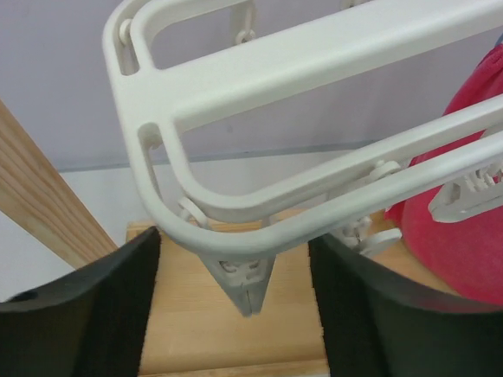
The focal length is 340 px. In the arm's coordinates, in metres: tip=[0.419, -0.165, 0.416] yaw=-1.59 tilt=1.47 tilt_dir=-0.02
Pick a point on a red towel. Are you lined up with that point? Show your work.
Red towel: at (465, 252)
Going straight down, the gripper lands at: (235, 358)
Gap right in the image ≈ 0.300 m
Gap up in the image ≈ 0.108 m
Image right, in the arm's axes = (cos(yaw), sin(yaw)) = (cos(-1.59), sin(-1.59)) = (-0.019, -1.000)
Image up, in the arm's axes = (-sin(yaw), cos(yaw)) = (1.000, -0.019)
Move = gap right × image right + gap up × image up = 0.300 × (-0.019, -1.000) + 0.108 × (1.000, -0.019) = (0.102, -0.302) m
New position = tip + move = (0.419, -0.165) + (0.102, -0.302) = (0.521, -0.467) m
Distance to move = √(0.102² + (-0.302)²) = 0.319 m
Lined up (within 0.02 m)? 0.319 ≥ 0.02, so no
